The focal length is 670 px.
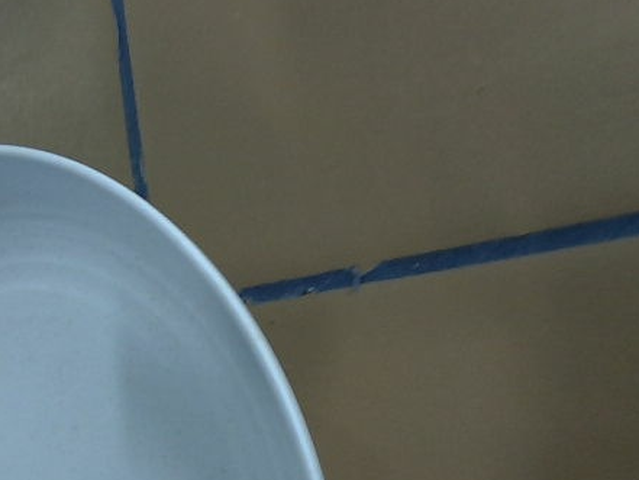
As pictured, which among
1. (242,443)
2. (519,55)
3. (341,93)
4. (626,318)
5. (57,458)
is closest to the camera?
(242,443)

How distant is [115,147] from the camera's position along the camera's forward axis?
1.351ft

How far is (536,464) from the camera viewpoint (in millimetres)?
299

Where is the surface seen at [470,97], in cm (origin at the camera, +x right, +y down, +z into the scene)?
(7.1, -6.7, 32.3)

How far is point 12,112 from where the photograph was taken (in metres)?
0.454

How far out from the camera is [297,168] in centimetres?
35.7

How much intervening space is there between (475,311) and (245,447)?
176 mm

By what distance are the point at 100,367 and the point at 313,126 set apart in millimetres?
206

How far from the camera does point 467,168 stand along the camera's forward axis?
32.1 cm

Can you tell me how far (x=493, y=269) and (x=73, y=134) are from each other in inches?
10.96

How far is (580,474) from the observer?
29.2 cm

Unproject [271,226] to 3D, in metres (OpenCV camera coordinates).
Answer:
(-0.026, -0.007, 0.362)

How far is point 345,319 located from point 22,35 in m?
0.308

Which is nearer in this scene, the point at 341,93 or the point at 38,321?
the point at 38,321

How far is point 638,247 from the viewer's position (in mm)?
289

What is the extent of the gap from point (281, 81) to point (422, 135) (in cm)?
8.6

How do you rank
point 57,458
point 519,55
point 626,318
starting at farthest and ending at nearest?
point 519,55, point 626,318, point 57,458

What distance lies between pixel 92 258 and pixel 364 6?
227 mm

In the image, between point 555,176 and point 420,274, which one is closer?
point 555,176

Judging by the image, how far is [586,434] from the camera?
292 millimetres

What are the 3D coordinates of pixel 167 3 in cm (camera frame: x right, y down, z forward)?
(-9.3, -14.4, 40.4)

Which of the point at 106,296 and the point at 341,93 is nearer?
the point at 106,296

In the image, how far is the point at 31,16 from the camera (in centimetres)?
45.2
